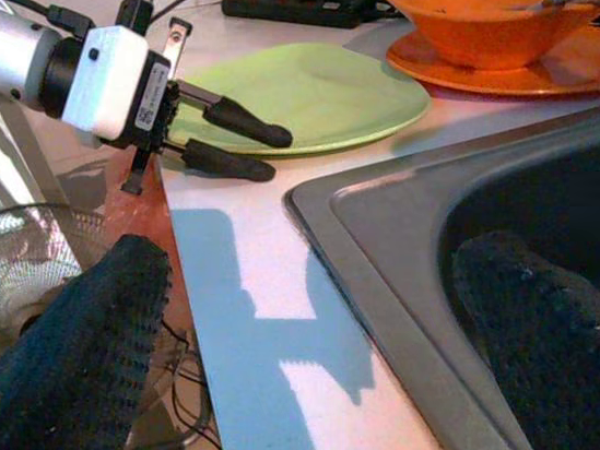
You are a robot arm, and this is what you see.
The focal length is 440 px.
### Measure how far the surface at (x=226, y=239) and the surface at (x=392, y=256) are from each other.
9.5 cm

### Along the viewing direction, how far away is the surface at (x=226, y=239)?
25.4 cm

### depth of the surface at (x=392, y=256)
22.4 cm

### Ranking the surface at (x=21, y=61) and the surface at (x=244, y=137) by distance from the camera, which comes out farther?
the surface at (x=244, y=137)

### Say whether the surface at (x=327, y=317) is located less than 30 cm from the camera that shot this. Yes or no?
yes

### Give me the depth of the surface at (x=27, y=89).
23.3 cm

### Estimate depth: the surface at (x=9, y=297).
85.6 cm

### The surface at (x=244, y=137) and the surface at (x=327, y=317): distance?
17.4 cm

